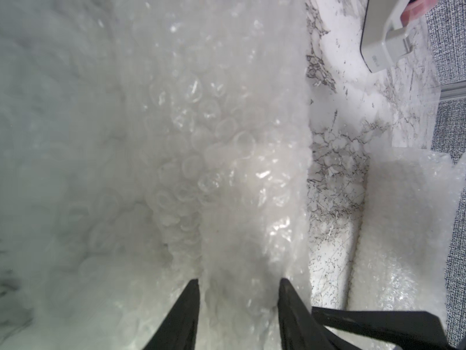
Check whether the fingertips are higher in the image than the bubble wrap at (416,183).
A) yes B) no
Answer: B
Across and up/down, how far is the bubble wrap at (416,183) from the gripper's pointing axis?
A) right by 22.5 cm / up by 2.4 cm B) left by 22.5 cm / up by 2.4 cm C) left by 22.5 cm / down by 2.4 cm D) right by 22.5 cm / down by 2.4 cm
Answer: D
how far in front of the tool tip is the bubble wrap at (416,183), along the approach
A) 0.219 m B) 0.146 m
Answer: B
